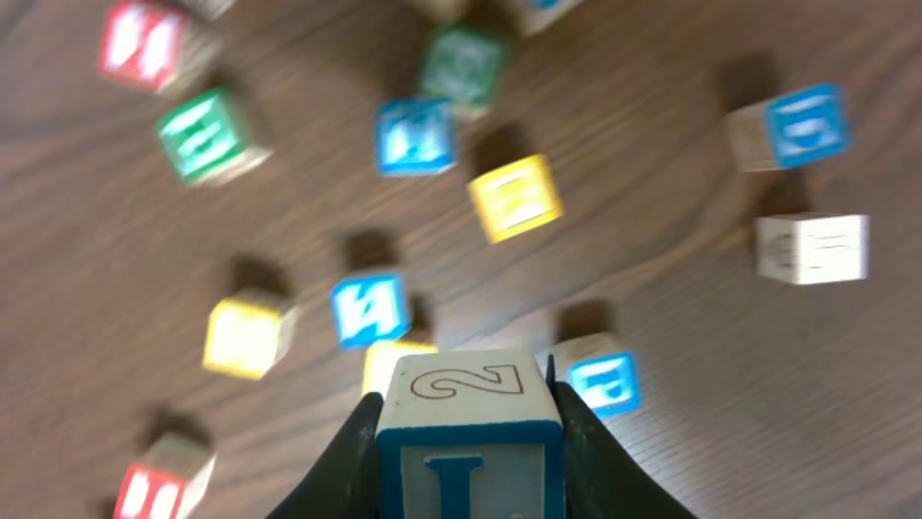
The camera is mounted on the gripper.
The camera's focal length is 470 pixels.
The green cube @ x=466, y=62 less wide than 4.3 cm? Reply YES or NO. YES.
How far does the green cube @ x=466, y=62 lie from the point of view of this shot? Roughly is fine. Maybe 0.20 m.
